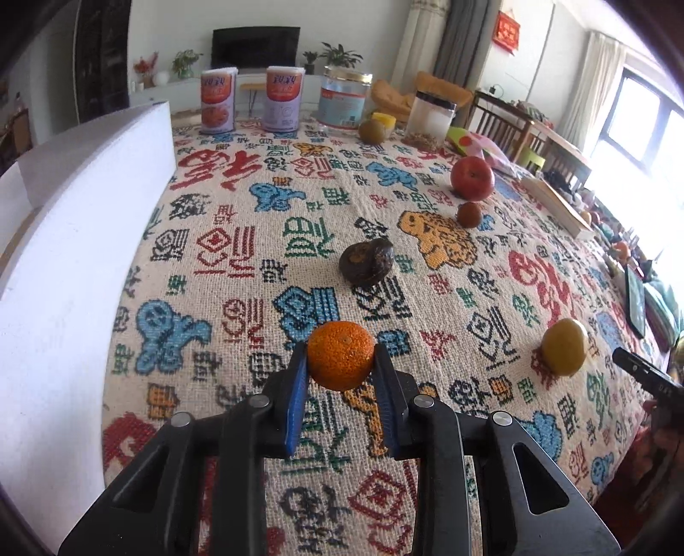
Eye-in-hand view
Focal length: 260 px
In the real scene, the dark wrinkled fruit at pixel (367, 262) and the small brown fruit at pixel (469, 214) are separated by 17.6 cm, point to point.
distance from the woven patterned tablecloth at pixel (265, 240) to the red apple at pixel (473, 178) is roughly 28.7 cm
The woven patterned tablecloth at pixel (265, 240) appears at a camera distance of 21.9 cm.
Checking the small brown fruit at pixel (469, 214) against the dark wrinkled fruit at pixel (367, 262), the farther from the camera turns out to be the small brown fruit.
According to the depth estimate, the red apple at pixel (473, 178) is 31.2 cm from the camera.
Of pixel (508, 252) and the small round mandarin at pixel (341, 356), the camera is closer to the small round mandarin at pixel (341, 356).
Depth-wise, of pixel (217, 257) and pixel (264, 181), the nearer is pixel (217, 257).
